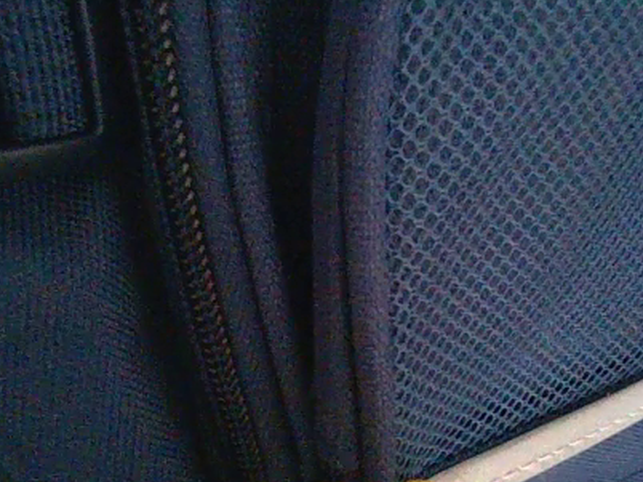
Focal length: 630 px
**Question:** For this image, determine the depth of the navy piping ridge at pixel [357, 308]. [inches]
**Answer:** 3.1

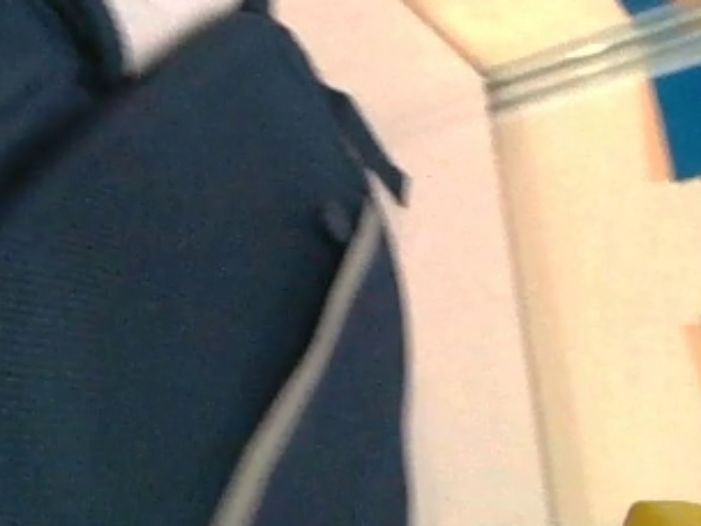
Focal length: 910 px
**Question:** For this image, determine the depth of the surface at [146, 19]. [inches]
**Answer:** 10.7

